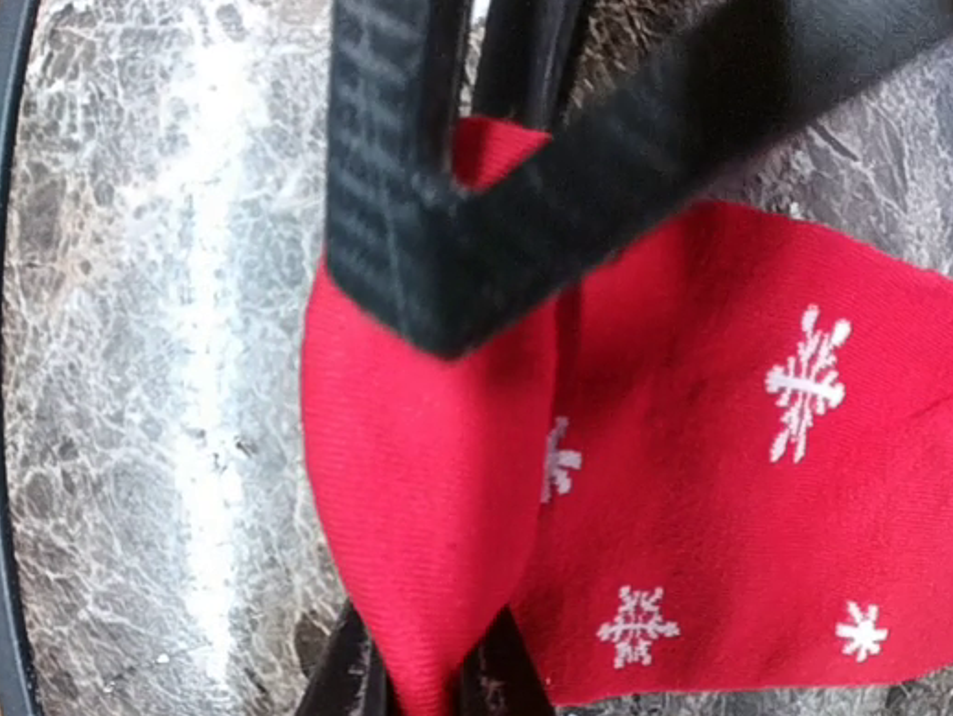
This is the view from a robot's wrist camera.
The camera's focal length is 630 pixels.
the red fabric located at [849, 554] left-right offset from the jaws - Right by 7.6 cm.
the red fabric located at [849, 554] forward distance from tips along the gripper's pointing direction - 1.2 cm.
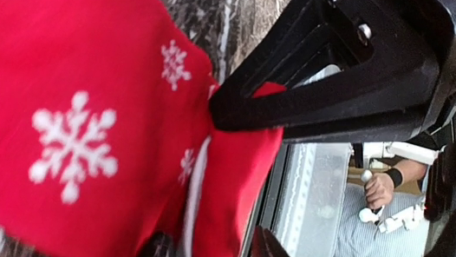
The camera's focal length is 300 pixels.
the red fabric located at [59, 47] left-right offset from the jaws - Left by 3.5 cm.
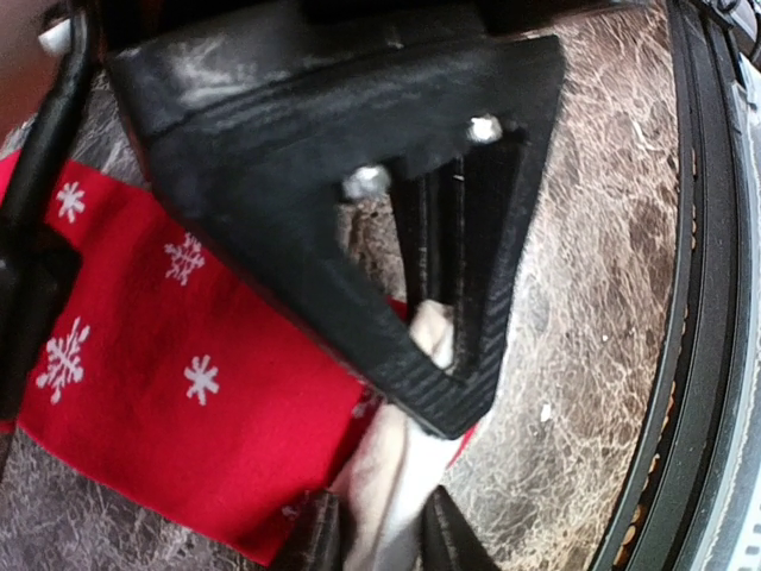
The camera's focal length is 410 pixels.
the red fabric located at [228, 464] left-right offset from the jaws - Left by 3.8 cm.
